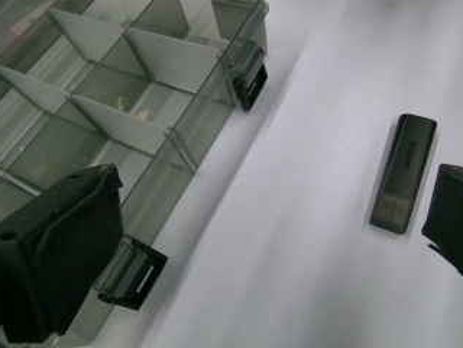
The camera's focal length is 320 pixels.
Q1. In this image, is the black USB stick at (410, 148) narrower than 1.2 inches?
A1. Yes.

